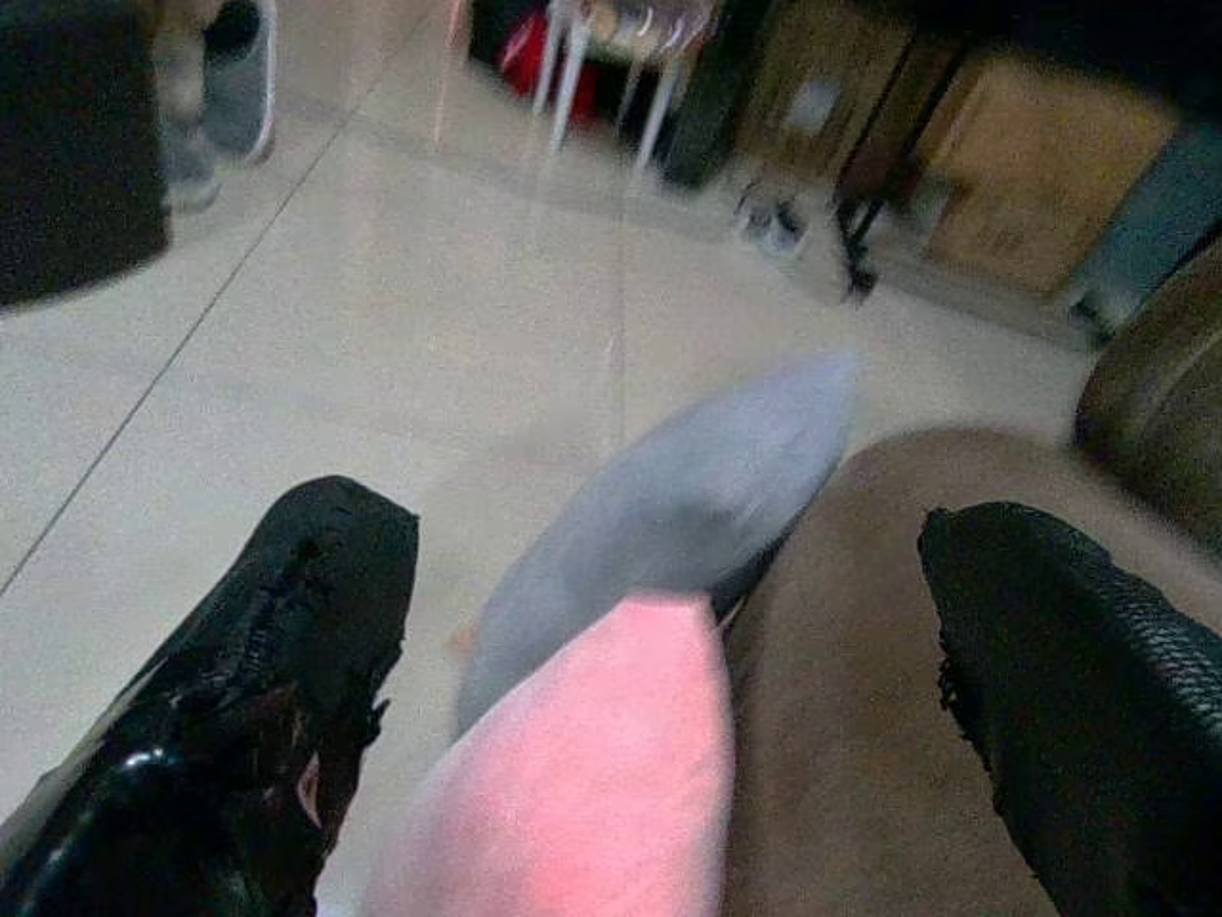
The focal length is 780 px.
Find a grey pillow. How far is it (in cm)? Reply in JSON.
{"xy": [669, 505], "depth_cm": 47.7}
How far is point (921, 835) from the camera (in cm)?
31.6
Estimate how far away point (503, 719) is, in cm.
41.8
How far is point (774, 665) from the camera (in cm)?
40.5
